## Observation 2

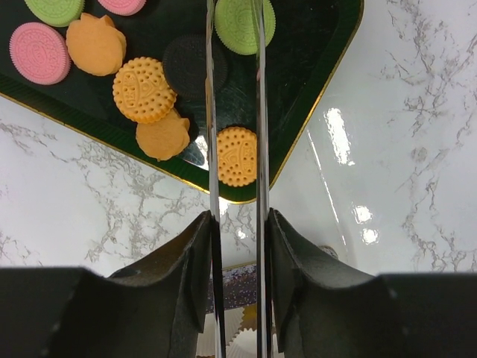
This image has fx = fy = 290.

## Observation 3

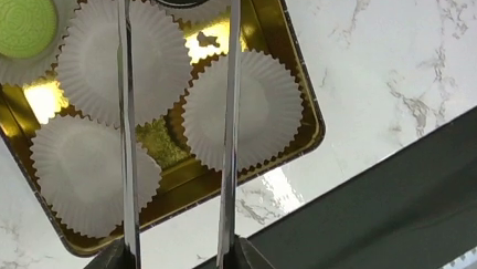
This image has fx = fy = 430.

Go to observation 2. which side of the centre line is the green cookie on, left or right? Left
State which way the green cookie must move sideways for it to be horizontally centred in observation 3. Right
